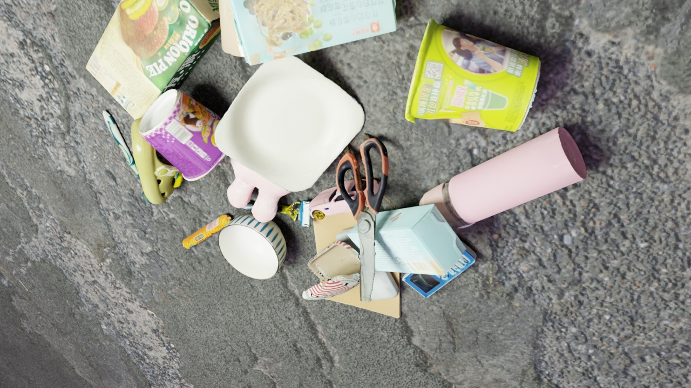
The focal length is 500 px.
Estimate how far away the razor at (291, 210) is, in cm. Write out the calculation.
Opposite edges: (241, 208), (309, 209)
True size across the view ≈ 11.1 cm
Size in the image = √((309 - 241)² + (209 - 208)²) = 68 px
Distance = focal length · true size / size in the image = 500 · 11.1 / 68 = 81.6 cm
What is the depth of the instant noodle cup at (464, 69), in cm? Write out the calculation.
Opposite edges: (414, 68), (533, 100)
True size across the view ≈ 13.4 cm
Size in the image = √((533 - 414)² + (100 - 68)²) = 123 px
Distance = focal length · true size / size in the image = 500 · 13.4 / 123 = 54.5 cm
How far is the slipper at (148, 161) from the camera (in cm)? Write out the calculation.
Opposite edges: (132, 123), (179, 186)
True size across the view ≈ 12.8 cm
Size in the image = √((179 - 132)² + (186 - 123)²) = 79 px
Distance = focal length · true size / size in the image = 500 · 12.8 / 79 = 81.0 cm
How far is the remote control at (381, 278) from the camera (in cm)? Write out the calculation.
Opposite edges: (347, 229), (388, 299)
True size across the view ≈ 12.9 cm
Size in the image = √((388 - 347)² + (299 - 229)²) = 81 px
Distance = focal length · true size / size in the image = 500 · 12.9 / 81 = 79.6 cm
